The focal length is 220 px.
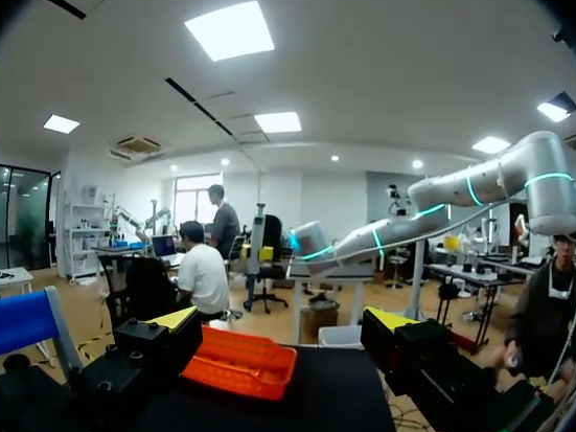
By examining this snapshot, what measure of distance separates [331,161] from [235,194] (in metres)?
2.512

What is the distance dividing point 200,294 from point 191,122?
2.513 metres

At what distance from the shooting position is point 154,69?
1535 mm

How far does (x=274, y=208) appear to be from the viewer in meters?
5.343

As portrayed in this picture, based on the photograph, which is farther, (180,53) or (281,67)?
(281,67)

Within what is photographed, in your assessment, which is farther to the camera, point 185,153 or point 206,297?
point 185,153

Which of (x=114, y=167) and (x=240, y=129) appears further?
(x=114, y=167)

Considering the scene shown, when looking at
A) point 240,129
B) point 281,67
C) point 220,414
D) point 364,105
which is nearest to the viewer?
point 220,414

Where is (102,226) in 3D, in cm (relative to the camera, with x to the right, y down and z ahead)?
(-392.7, 15.4, 351.0)

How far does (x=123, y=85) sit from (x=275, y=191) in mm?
4138

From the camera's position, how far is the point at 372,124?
9.754 ft

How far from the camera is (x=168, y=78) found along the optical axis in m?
1.751

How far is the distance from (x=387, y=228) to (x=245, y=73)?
2.100 m

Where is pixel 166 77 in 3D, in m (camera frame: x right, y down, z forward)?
(-1.236, -1.468, 1.728)

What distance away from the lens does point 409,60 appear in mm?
1442

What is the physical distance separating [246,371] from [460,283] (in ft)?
14.627

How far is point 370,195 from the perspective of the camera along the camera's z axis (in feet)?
17.044

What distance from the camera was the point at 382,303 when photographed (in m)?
2.933

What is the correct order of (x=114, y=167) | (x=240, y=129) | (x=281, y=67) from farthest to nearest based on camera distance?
(x=114, y=167), (x=240, y=129), (x=281, y=67)

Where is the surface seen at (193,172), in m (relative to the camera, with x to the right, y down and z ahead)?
(-2.460, -1.183, 5.402)

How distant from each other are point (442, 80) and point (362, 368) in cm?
254.8

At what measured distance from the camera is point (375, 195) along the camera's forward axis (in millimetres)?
5180

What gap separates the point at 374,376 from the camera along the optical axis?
42.4cm
